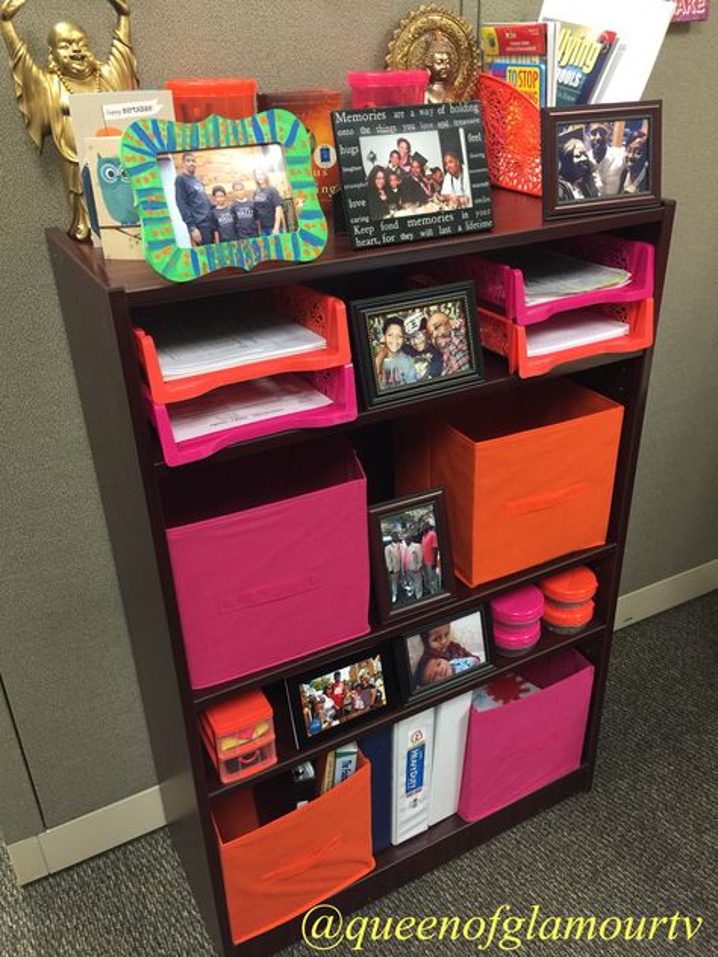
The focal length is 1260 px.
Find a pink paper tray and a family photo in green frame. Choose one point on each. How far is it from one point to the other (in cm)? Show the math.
Pink paper tray: pixel (582, 247), depth ~ 191.7 cm
Family photo in green frame: pixel (223, 193), depth ~ 150.4 cm
Gap across the image ~ 50.0 cm
Depth gap = 191.7 - 150.4 = 41.3 cm
Straight-line distance = sqrt(gap across the image**2 + depth gap**2) = sqrt(50.0**2 + 41.3**2) = 64.9 cm
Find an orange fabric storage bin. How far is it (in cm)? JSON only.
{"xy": [517, 476], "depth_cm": 187.2}
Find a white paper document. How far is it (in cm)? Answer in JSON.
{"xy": [226, 342], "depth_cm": 163.1}
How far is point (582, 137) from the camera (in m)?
1.659
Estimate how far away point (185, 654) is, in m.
1.708
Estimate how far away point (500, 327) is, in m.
1.773
